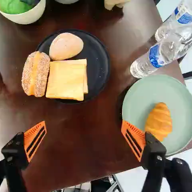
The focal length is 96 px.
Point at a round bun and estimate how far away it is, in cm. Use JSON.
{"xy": [66, 45], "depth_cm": 27.9}
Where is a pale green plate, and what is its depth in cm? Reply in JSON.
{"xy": [133, 104], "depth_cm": 31.1}
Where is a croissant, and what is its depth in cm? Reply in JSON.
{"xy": [159, 121], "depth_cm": 27.6}
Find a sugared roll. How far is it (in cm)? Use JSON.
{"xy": [36, 73], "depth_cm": 25.0}
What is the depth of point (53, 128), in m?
0.305
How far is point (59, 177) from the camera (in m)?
0.290
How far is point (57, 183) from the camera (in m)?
0.288
